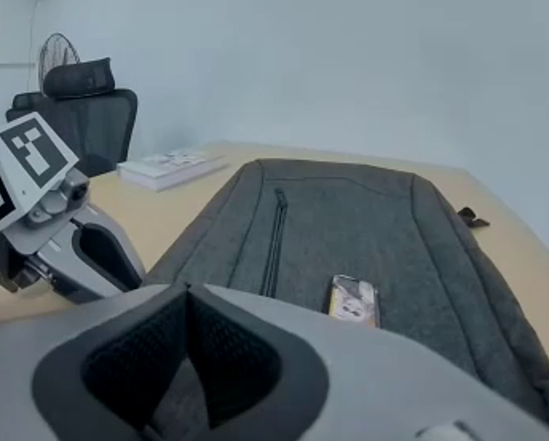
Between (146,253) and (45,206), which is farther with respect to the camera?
(146,253)

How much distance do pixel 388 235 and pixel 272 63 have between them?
0.789 metres

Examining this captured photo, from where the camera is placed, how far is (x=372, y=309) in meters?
0.212

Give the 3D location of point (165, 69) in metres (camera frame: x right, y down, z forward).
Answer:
(-0.491, -0.727, 0.925)

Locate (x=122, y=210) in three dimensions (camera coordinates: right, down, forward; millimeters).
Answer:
(-267, -10, 373)

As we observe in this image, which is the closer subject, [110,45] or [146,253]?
[146,253]

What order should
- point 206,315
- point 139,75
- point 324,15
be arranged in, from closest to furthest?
point 206,315 → point 324,15 → point 139,75

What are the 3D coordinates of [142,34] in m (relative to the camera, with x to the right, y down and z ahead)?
(-0.611, -0.942, 0.856)

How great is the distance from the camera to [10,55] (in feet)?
2.854

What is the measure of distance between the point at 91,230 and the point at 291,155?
70.2 cm

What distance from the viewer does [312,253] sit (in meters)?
0.266

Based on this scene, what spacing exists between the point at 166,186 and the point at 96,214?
0.291 meters

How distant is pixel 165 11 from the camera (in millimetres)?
779

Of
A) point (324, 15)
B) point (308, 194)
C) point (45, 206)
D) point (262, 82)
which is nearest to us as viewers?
point (45, 206)

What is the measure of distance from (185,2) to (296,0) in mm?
509

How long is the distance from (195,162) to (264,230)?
0.353 m

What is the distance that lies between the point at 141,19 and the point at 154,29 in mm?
121

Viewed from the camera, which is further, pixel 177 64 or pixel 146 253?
pixel 177 64

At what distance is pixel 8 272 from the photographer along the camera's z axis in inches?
4.67

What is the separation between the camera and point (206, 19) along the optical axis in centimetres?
76.6

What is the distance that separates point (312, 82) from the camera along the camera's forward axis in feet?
2.609

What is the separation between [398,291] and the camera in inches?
9.08

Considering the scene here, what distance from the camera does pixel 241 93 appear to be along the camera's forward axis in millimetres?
887
